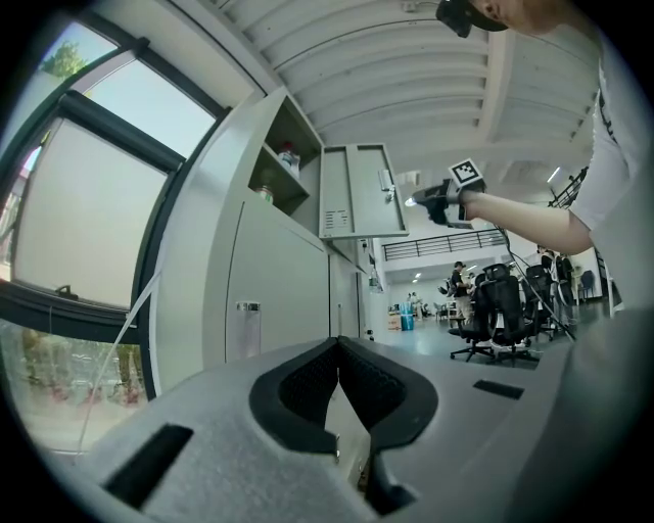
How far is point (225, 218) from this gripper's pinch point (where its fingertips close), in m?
0.199

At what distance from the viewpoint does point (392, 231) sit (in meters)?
0.409

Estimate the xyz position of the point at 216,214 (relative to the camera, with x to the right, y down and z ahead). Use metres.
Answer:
(-0.154, -0.064, 0.175)

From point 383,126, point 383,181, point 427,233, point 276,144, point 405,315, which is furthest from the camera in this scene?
point 427,233

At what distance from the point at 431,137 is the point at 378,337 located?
2001 mm

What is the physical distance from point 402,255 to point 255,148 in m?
7.135

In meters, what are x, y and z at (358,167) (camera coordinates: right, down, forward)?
(0.097, -0.338, 0.499)

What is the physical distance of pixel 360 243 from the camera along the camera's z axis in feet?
2.572

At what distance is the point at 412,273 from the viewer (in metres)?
6.343

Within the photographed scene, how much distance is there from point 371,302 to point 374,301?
36 mm

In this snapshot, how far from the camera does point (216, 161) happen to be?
28.4 centimetres

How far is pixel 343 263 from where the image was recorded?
0.570 metres

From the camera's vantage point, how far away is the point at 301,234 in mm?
343

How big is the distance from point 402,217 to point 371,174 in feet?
0.663

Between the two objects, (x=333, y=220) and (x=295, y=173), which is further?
(x=295, y=173)

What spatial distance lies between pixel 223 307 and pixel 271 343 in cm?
10.1

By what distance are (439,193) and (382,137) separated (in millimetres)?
1625

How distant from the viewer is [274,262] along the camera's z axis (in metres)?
0.256

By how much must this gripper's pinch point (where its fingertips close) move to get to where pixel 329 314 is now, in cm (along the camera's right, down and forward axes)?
(-1.2, 9.4, 30.6)

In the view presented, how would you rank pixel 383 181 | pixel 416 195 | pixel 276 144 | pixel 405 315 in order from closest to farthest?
pixel 416 195
pixel 383 181
pixel 276 144
pixel 405 315

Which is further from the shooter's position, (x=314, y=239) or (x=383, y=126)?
(x=383, y=126)

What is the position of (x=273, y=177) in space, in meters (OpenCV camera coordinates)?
(-0.180, -0.263, 0.431)

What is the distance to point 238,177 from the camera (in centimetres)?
20.0

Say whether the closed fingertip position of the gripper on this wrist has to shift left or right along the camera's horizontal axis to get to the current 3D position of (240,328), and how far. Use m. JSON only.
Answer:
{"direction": "left", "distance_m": 0.128}

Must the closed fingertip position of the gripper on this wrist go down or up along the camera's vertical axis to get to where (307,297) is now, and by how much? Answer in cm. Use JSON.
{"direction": "down", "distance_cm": 2.7}

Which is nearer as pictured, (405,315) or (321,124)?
(321,124)

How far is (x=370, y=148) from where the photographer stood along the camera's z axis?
525 millimetres
